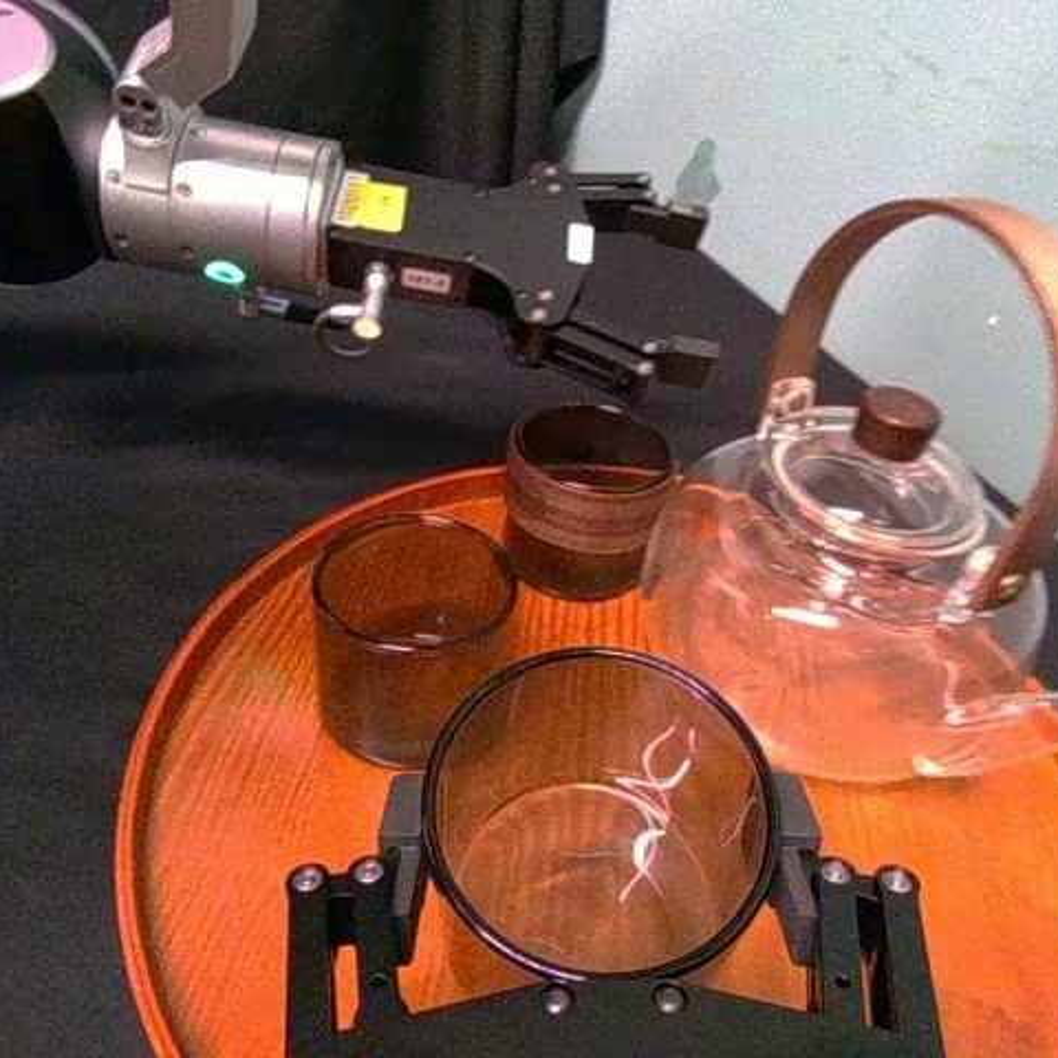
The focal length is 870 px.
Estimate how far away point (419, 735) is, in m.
0.282
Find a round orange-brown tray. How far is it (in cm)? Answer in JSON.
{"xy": [1041, 909], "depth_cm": 27.8}
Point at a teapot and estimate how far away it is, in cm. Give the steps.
Pixel: (832, 563)
Endpoints: (859, 216), (899, 779)
Apparent size = sqrt((899 - 859)**2 + (779 - 216)**2) = 564 px
Real size ~ 18.6 cm
Depth = focal length * real size / apparent size = 870 * 18.6 / 564 = 28.7 cm
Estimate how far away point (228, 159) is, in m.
0.299
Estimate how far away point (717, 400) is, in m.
0.542
